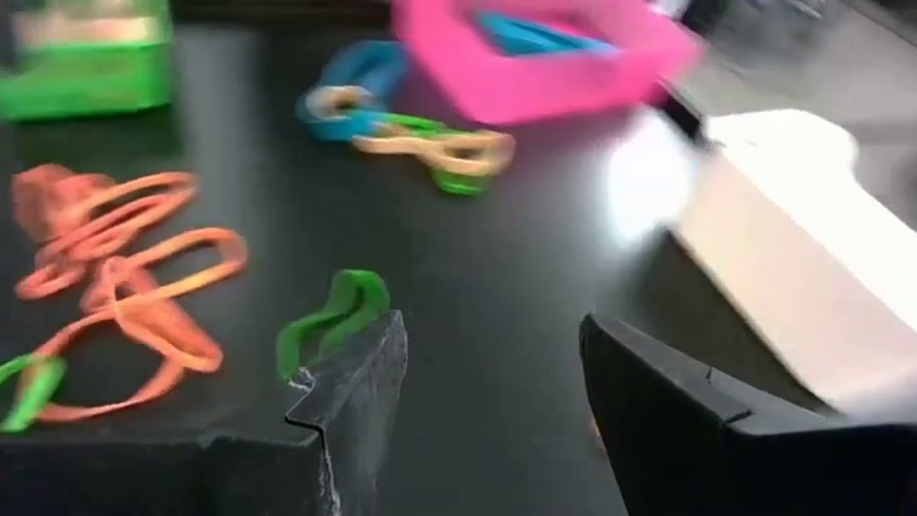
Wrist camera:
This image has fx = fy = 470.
how far the bright green basket at x=78, y=79 from gripper fingers
Report lengths in millimetres. Answer in JSON.
Answer: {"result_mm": 344}
does the magenta basket at x=505, y=91 fall within 800 mm of gripper tips
Answer in JSON.
Answer: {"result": true}
